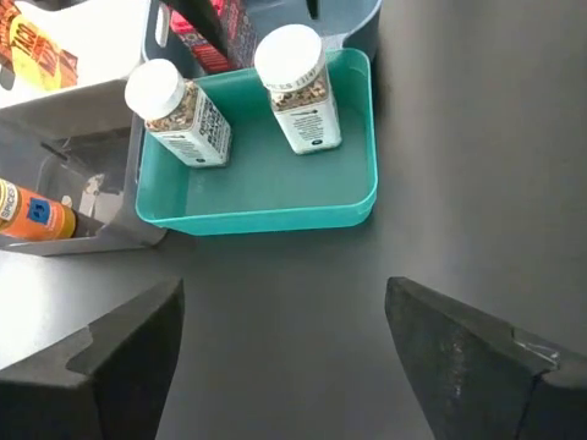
If we only count the gripper's forward direction, how far is the brown-capped bottle at pixel [4, 207] from the fingertips? Give it in cm. Tell me briefly. Answer: 22.5 cm.
Quick sanity check: is the red box at pixel [236, 34] closer than 60 cm to the end effector tips? Answer yes or no. Answer: Yes
Which way to the brown-capped bottle at pixel [4, 207] from the tool tip, left or right? Tell me briefly. Answer: I'm going with left.
